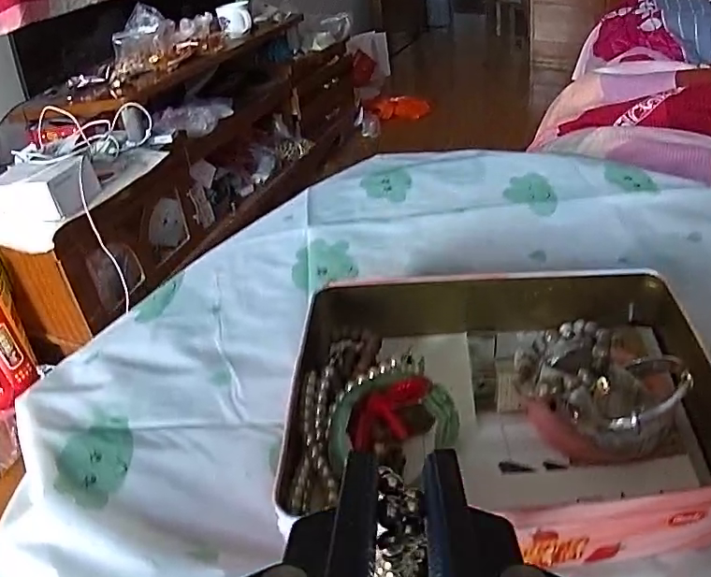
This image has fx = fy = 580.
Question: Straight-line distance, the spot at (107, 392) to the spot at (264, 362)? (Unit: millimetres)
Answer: That's roughly 98 mm.

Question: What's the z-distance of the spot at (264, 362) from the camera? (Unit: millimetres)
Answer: I'd say 335 mm.

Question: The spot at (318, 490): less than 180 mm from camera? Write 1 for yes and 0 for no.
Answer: 0

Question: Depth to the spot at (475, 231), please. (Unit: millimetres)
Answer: Roughly 423 mm.

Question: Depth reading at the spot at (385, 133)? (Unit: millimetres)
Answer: It's 2277 mm away.

